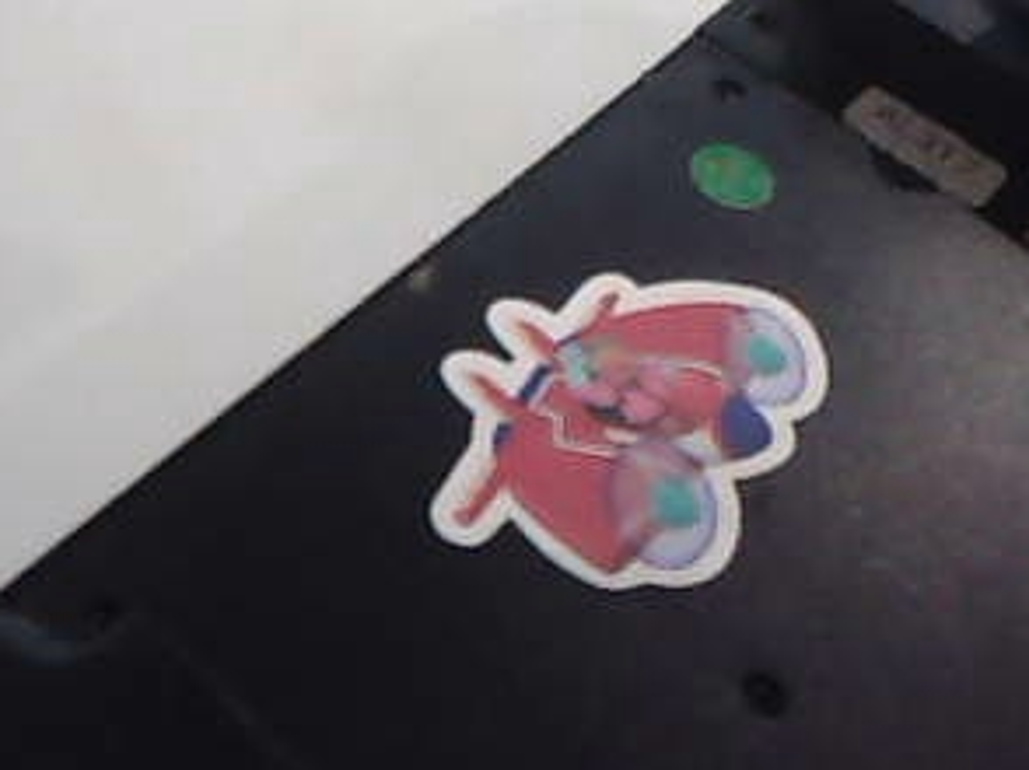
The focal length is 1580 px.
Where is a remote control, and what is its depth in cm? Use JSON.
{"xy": [607, 666], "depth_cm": 14.5}
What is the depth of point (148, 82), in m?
0.211
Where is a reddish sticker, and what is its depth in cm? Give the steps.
Pixel: (631, 404)
Edges: (473, 420), (791, 444)
Apparent size = sqrt((791 - 473)^2 + (444 - 420)^2) = 319 px
Actual size: about 3.4 cm
Depth = focal length * actual size / apparent size = 1580 * 3.4 / 319 = 16.8 cm
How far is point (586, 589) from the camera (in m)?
0.149
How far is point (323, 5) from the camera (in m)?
0.228
